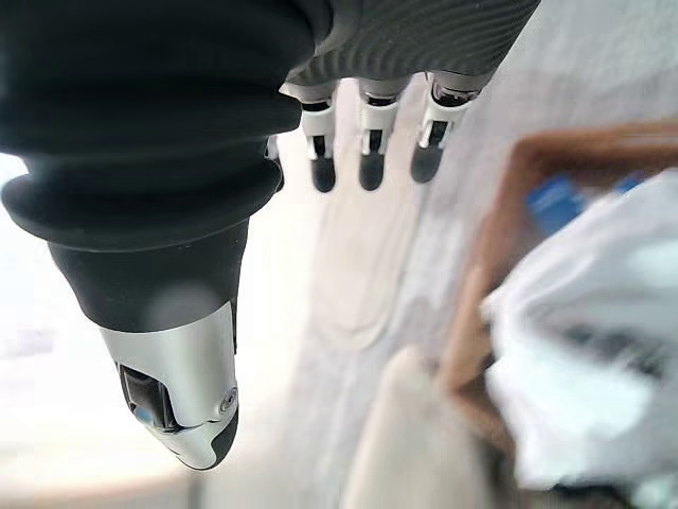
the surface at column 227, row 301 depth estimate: 0.068 meters
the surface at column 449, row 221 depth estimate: 0.804 meters
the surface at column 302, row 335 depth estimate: 1.302 meters
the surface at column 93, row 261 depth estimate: 0.056 meters
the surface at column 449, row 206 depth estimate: 0.808 meters
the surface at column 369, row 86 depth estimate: 0.121 meters
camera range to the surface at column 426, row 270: 0.845 meters
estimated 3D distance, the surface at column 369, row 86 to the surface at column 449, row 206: 0.749 meters
